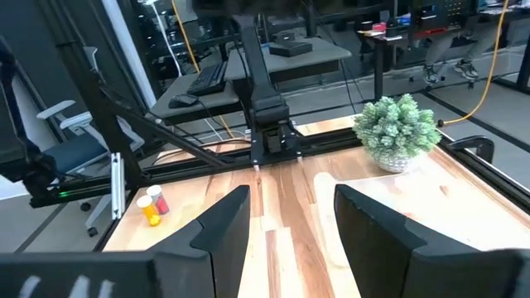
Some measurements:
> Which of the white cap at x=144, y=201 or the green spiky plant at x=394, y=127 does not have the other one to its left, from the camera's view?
the white cap
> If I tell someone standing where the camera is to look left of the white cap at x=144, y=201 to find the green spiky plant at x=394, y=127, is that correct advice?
no
